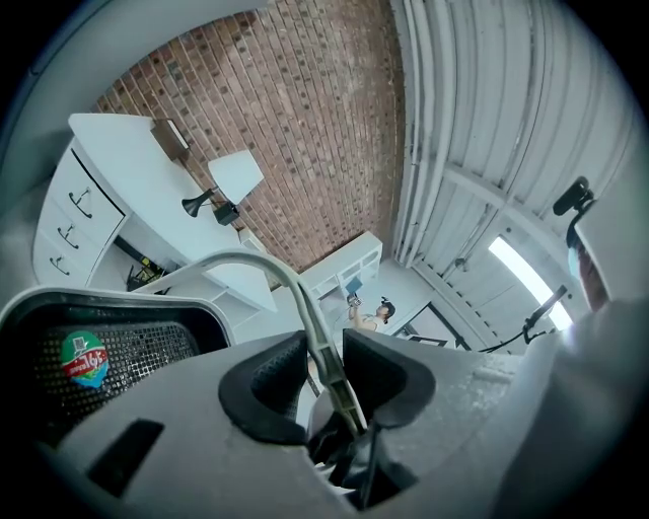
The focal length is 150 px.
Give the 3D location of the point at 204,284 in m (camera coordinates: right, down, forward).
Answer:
(-0.665, 0.185, 0.712)

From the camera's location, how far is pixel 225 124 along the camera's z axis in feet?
1.991

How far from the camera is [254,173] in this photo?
1.790ft

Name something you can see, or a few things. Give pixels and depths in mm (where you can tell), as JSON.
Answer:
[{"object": "handle", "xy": [322, 346], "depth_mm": 92}, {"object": "round sticker", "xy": [84, 358]}]

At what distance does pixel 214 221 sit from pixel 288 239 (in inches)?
27.96

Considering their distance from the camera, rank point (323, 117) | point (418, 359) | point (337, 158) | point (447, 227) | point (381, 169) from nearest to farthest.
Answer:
point (418, 359) → point (323, 117) → point (337, 158) → point (381, 169) → point (447, 227)

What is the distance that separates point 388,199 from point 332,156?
0.999m

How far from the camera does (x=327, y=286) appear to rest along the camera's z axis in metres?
1.727

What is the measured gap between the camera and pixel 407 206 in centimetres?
177.7

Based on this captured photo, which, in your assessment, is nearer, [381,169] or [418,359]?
[418,359]

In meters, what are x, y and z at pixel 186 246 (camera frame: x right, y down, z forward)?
(-0.477, -0.015, 0.422)

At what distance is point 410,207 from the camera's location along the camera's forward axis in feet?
5.877

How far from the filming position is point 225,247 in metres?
0.733

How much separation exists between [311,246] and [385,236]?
4.261 ft

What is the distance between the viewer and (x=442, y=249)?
80.48 inches

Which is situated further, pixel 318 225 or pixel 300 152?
pixel 318 225

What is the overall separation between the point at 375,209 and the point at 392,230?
2.464 feet

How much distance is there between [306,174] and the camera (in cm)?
107.4
